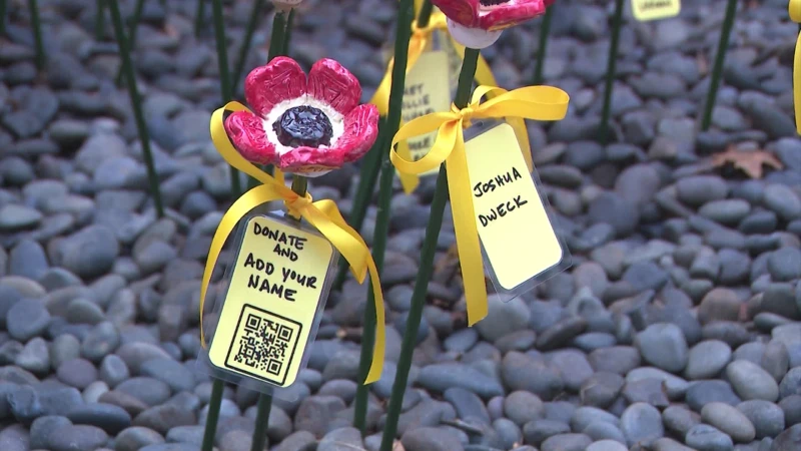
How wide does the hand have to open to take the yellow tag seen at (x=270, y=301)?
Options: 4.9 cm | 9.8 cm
4.9 cm

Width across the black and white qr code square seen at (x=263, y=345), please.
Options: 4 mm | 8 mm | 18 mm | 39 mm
39 mm

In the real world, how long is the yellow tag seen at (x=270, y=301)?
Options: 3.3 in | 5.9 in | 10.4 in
3.3 in

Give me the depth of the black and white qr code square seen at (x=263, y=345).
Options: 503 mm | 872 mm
872 mm

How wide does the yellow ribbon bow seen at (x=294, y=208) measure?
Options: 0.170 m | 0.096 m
0.096 m

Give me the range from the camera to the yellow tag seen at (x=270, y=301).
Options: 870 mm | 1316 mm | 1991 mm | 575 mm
870 mm

